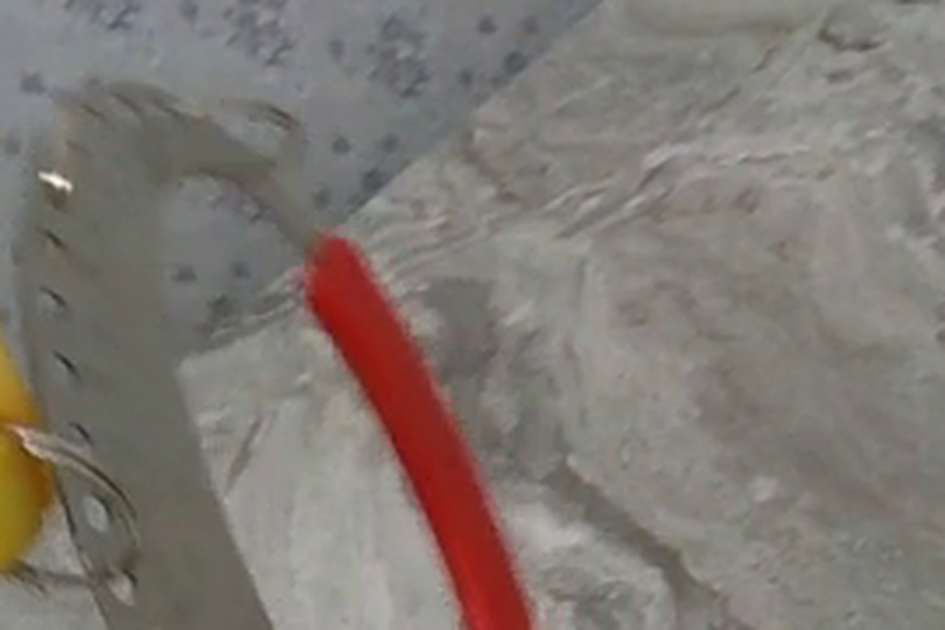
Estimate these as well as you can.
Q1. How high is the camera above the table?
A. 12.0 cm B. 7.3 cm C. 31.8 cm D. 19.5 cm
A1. C.

